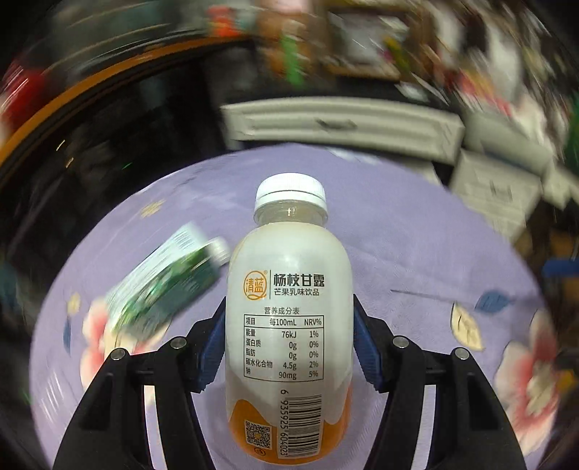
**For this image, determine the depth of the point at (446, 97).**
Around 466 mm.

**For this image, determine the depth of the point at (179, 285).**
Around 168 mm.

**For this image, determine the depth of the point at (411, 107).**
Around 472 mm.

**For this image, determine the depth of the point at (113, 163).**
Around 1080 mm.

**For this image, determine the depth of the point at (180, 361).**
Around 65 mm.

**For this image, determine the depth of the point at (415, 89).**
Around 496 mm.

